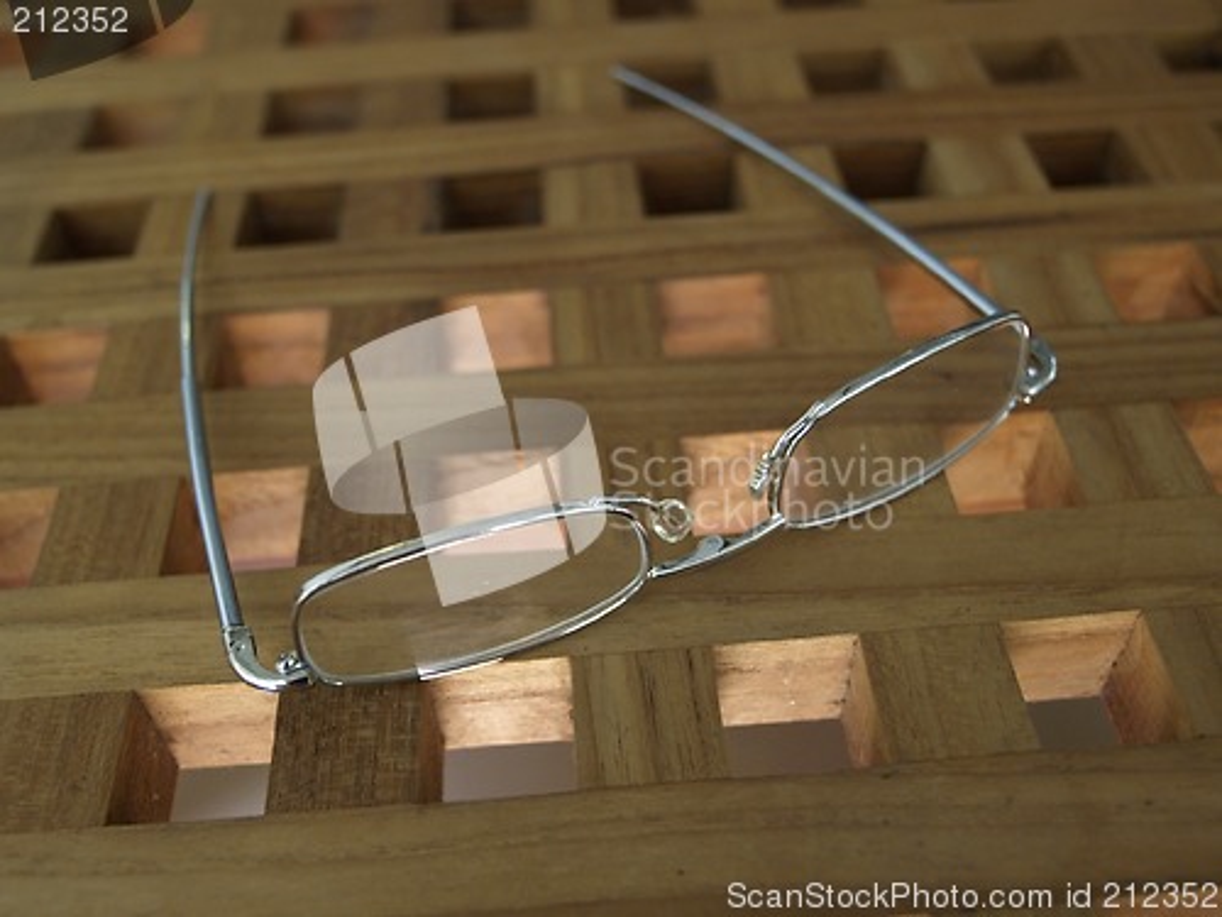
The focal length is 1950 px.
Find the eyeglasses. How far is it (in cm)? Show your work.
Pixel: (621, 529)
Opposite edges: (226, 639), (1047, 346)
Size in the image = √((1047 − 226)² + (639 − 346)²) = 872 px
Physical size ≈ 13.1 cm
Distance from the camera = focal length × physical size / size in the image = 1950 × 13.1 / 872 = 29.3 cm
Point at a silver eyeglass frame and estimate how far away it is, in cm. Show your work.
Pixel: (612, 507)
Opposite edges: (208, 566), (1022, 324)
Size in the image = √((1022 − 208)² + (566 − 324)²) = 849 px
Physical size ≈ 12.9 cm
Distance from the camera = focal length × physical size / size in the image = 1950 × 12.9 / 849 = 29.6 cm
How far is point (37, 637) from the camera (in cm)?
28.5
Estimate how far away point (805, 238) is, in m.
0.345
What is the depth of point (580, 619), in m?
0.284
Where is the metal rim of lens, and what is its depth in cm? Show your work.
Pixel: (443, 544)
Opposite edges: (294, 632), (648, 548)
Size in the image = √((648 − 294)² + (632 − 548)²) = 364 px
Physical size ≈ 5.2 cm
Distance from the camera = focal length × physical size / size in the image = 1950 × 5.2 / 364 = 27.9 cm
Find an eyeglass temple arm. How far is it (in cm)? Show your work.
Pixel: (204, 480)
Opposite edges: (199, 191), (248, 681)
Size in the image = √((248 − 199)² + (681 − 191)²) = 492 px
Physical size ≈ 7.1 cm
Distance from the camera = focal length × physical size / size in the image = 1950 × 7.1 / 492 = 28.1 cm
